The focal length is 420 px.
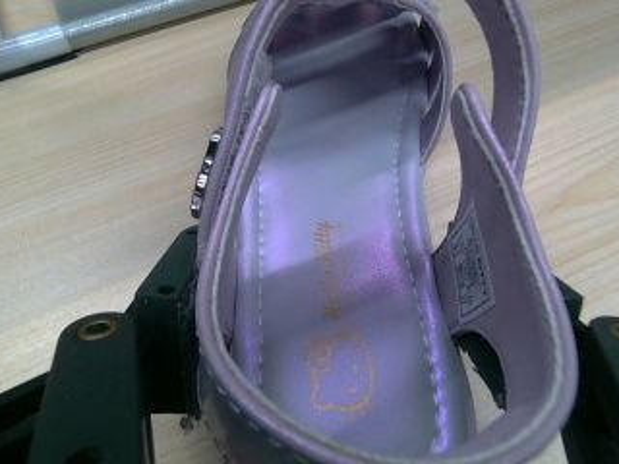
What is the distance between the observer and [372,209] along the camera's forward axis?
0.362 ft

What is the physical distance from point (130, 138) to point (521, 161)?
0.126m

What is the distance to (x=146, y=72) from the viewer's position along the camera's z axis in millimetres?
167

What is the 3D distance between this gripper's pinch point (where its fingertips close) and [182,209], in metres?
0.054

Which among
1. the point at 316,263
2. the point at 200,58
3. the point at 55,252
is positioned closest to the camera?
the point at 316,263

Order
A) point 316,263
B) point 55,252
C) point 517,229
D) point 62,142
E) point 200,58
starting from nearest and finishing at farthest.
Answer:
point 517,229, point 316,263, point 55,252, point 62,142, point 200,58

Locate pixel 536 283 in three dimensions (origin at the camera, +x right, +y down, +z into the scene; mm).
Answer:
(37, 8, 68)

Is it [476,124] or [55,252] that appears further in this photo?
[55,252]

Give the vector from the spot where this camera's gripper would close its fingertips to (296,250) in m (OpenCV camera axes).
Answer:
(-0.011, -0.003, -0.012)

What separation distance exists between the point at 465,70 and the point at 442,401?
0.442ft

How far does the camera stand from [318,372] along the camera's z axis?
8.7cm

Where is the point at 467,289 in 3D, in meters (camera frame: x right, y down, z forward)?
(0.032, 0.011, 0.085)

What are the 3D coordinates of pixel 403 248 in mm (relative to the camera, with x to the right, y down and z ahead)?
(23, 4, 102)

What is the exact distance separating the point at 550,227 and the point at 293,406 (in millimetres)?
98

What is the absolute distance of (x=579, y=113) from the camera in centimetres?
15.6

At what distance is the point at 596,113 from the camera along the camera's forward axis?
0.156 meters

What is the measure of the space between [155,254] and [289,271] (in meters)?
0.049

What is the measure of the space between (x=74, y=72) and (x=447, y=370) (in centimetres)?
17.4

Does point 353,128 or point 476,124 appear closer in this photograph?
point 476,124

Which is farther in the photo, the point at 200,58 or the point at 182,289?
the point at 200,58

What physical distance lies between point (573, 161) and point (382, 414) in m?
0.115

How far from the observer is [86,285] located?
0.393 feet

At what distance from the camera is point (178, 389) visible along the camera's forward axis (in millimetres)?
74

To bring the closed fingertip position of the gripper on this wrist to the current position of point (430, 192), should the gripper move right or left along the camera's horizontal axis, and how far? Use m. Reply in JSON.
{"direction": "right", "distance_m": 0.028}

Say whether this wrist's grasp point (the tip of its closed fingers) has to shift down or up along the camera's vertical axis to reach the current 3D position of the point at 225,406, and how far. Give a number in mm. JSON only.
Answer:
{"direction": "down", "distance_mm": 18}

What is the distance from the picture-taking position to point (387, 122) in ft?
0.416

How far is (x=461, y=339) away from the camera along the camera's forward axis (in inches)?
3.44
